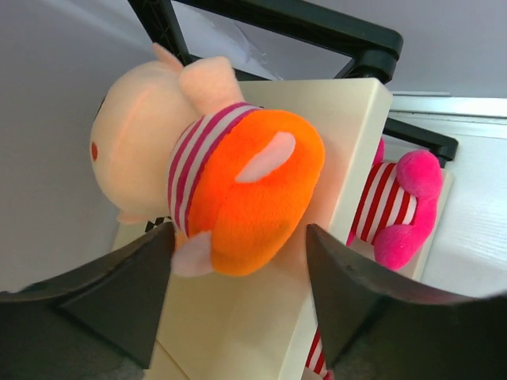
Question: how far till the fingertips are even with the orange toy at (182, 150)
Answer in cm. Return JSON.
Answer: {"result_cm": 3.3}

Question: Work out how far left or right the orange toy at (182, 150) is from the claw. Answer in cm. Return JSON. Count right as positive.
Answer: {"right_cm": -3.0}

